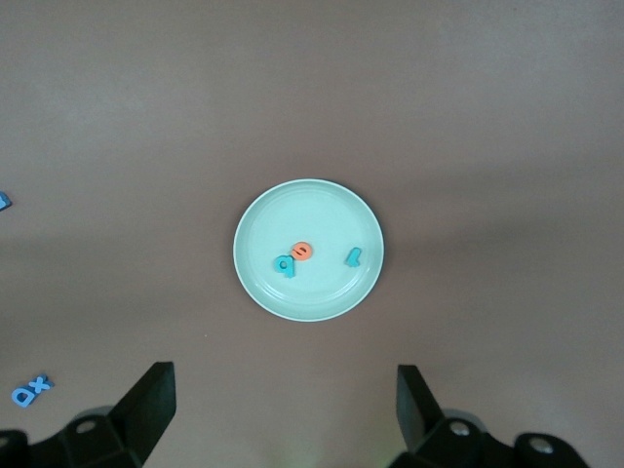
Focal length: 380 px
Prompt: What depth would a depth sensor at the camera report for the spot at pixel (292, 266)?
[A] 20.6 inches
[B] 5.1 inches
[C] 2.5 inches
[D] 10.2 inches
Response: A

Prompt: How far does the spot at pixel (290, 244) lie from the point of view of this shot?
[A] 20.3 inches
[B] 38.8 inches
Response: A

Prompt: Check which of the spot at pixel (591, 41) and the spot at pixel (600, 270) is farther from the camera.
[A] the spot at pixel (591, 41)
[B] the spot at pixel (600, 270)
Response: B

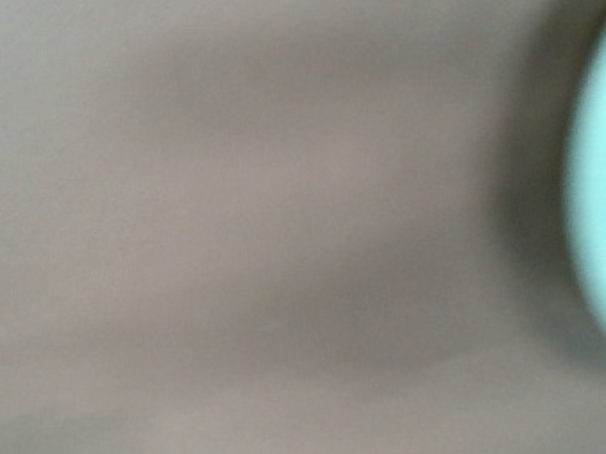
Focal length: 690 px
Prompt: What depth would a depth sensor at the camera report for the spot at pixel (188, 202)?
[A] 8.7 inches
[B] 4.7 inches
Response: A

Prompt: How far does the spot at pixel (397, 58) lie from the point of view of this shot?
[A] 17.3 inches
[B] 35.0 inches
[C] 8.6 inches
[D] 70.6 inches
Response: C

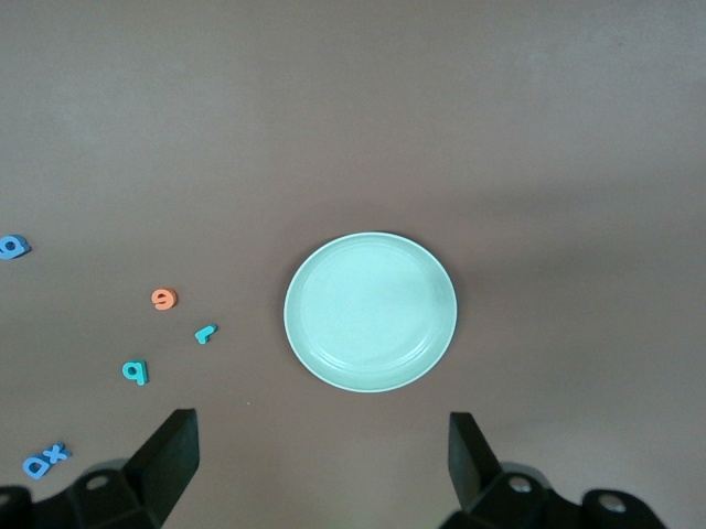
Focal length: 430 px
Prompt: What depth would a depth sensor at the camera report for the spot at pixel (66, 496)?
[A] 11.8 inches
[B] 4.0 inches
[C] 2.4 inches
[D] 6.9 inches
Response: B

Prompt: How far does the spot at pixel (329, 423) lie from the point of view of this shot?
[A] 101.7 inches
[B] 22.0 inches
[C] 218.5 inches
[D] 47.3 inches
Response: B

